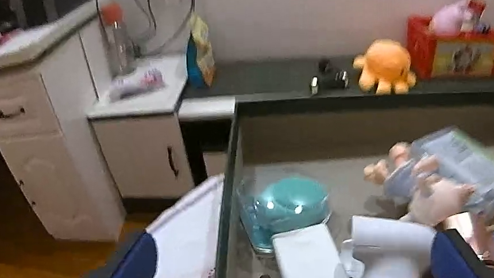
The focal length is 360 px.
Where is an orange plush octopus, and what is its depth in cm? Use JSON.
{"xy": [383, 67], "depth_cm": 103.6}
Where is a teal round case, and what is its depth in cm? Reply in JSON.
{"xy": [291, 206], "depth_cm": 23.5}
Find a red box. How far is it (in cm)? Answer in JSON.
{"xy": [454, 47], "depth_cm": 108.8}
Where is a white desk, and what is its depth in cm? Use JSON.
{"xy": [11, 98], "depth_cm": 73.8}
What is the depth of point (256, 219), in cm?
23.7
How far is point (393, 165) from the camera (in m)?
0.311
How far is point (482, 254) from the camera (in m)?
0.185
